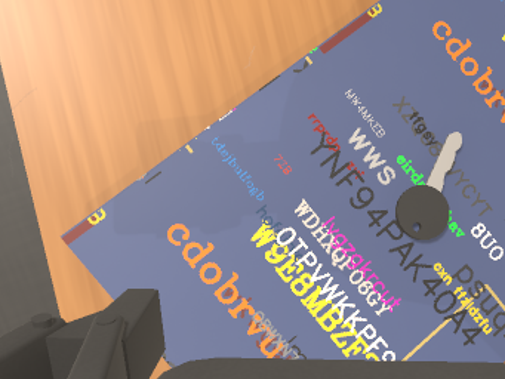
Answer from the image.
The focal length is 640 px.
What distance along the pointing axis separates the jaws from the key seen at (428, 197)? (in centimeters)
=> 12cm ahead.
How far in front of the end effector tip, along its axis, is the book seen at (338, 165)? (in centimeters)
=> The book seen at (338, 165) is 12cm ahead.
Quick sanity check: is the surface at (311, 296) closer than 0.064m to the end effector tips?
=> No
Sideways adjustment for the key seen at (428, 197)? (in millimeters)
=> I'd say 30mm to the right.
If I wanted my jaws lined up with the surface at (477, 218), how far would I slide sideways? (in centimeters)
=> It's 5cm to the right.
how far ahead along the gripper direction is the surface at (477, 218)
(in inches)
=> Around 5in to go.
